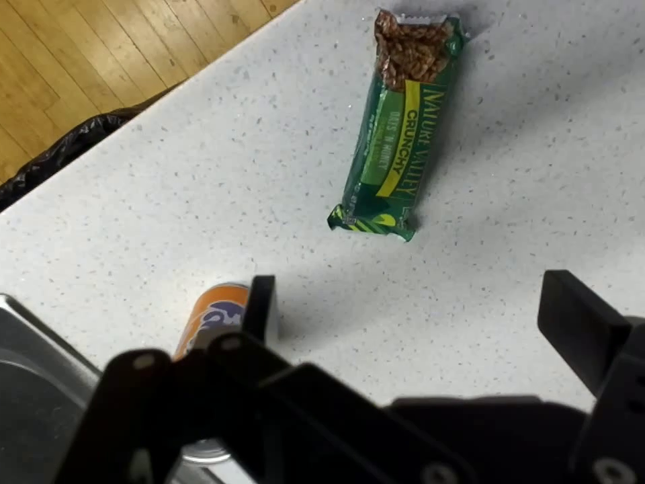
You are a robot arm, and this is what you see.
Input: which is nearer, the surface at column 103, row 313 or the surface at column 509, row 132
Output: the surface at column 509, row 132
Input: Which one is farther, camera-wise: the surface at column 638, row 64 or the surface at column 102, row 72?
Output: the surface at column 102, row 72
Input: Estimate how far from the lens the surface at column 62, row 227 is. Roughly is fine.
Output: approx. 326 mm
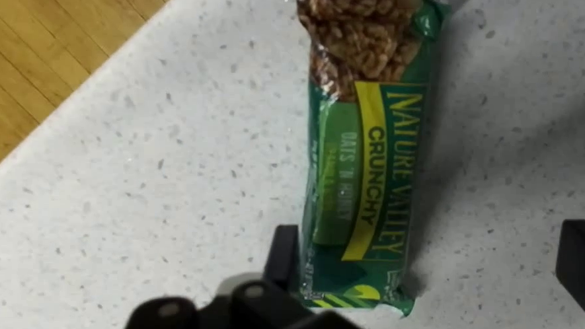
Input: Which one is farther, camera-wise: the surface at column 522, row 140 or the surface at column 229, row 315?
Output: the surface at column 522, row 140
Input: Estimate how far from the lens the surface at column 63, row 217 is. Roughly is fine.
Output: approx. 211 mm
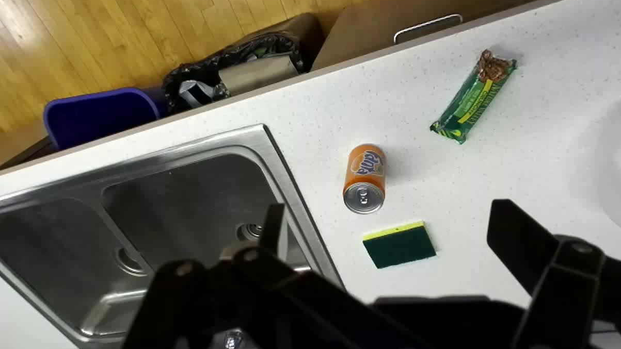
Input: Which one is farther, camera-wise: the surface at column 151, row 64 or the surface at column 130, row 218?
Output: the surface at column 151, row 64
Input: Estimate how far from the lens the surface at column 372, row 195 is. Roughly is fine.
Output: approx. 497 mm
